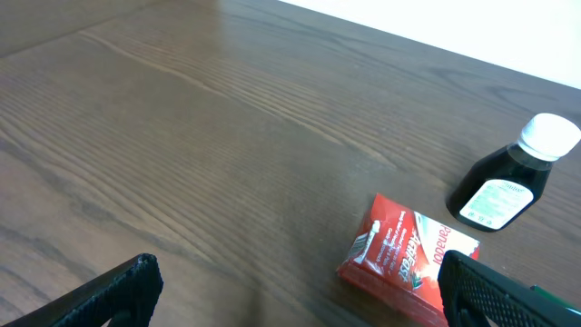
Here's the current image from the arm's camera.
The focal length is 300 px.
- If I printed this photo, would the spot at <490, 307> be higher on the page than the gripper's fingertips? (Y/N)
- N
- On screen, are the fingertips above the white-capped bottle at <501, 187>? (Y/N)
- N
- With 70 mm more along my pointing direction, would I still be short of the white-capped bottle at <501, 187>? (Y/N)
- Y
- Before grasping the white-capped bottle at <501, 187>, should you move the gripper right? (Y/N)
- Y
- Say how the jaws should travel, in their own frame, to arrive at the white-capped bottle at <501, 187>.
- right: 166 mm, down: 47 mm, forward: 130 mm
